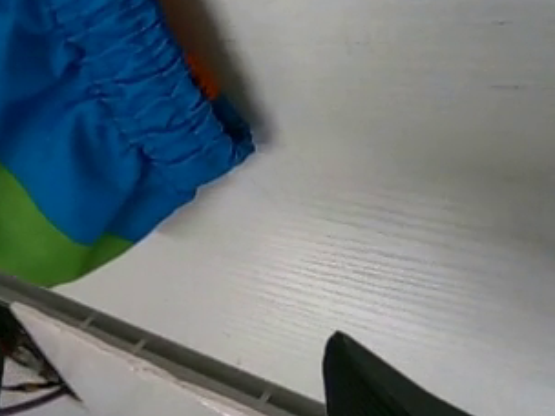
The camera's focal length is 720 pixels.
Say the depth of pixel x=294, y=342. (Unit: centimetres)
Depth: 27.3 cm.
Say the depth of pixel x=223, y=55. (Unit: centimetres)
Depth: 18.7 cm.
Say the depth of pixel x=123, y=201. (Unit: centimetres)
Depth: 20.2 cm.
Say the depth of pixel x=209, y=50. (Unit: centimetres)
Depth: 18.9 cm.
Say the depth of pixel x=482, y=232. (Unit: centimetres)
Depth: 17.5 cm.
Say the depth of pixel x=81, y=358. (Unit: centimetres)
Depth: 45.3 cm.
